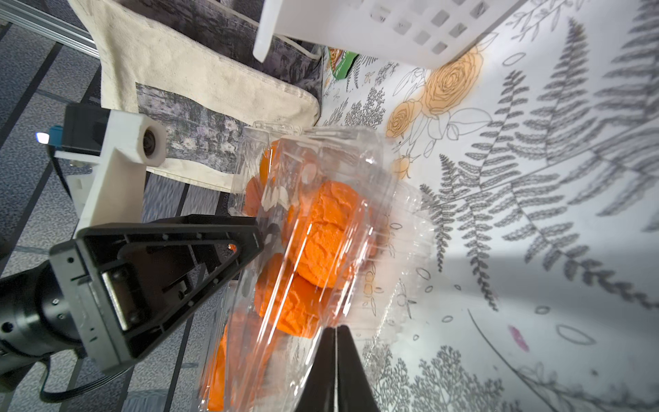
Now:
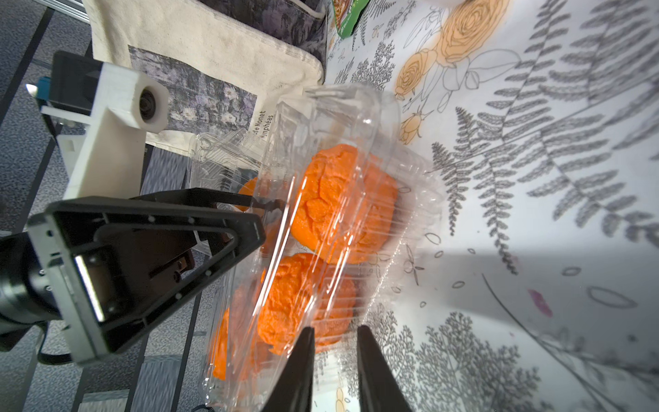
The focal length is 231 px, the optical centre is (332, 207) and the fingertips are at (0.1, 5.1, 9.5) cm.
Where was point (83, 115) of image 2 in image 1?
[93, 155]
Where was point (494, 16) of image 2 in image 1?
[469, 80]
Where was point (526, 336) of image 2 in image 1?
[508, 370]
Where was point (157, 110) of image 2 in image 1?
[156, 147]
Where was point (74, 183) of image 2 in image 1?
[87, 215]
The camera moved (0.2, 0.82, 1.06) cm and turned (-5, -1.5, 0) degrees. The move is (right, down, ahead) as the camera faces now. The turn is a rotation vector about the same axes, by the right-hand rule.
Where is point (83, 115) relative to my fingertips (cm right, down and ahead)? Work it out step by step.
Same point in image 1: (93, 155)
Lens distortion: small
Corrected for the turn = (93, 155) rotated by (5, 1.5, 0) degrees = (100, 135)
Shift in y = 135 − 115 = 20 px
Pixels from centre = 135 − 207 = -72 px
Depth = (focal length × move down − pixels from centre × move ahead) / shift = (231 × 0.82 − (-72) × 1.06) / 20 = (189.42 − (-76.32)) / 20 = 265.74 / 20 = 13.3 cm
Right of the camera ≈ -14.4 cm
Down from the camera ≈ -4.9 cm
Offset = (right, down, depth) − fingertips = (-14.4, -4.9, 13.3) − (0.1, 5.1, 9.5) = (-14.5, -10.0, 3.8) cm
Between the fingers? no
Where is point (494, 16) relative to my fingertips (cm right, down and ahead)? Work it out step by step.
Same point in image 1: (469, 80)
Lens distortion: small
Corrected for the turn = (469, 80) rotated by (5, 1.5, 0) degrees = (485, 50)
Shift in y = 50 − 16 = 34 px
Pixels from centre = 50 − 207 = -157 px
Depth = (focal length × move down − pixels from centre × move ahead) / shift = (231 × 0.82 − (-157) × 1.06) / 34 = (189.42 − (-166.42)) / 34 = 355.84 / 34 = 10.5 cm
Right of the camera ≈ 7.4 cm
Down from the camera ≈ -8.2 cm
Offset = (right, down, depth) − fingertips = (7.4, -8.2, 10.5) − (0.1, 5.1, 9.5) = (7.3, -13.3, 1.0) cm
Between the fingers? no
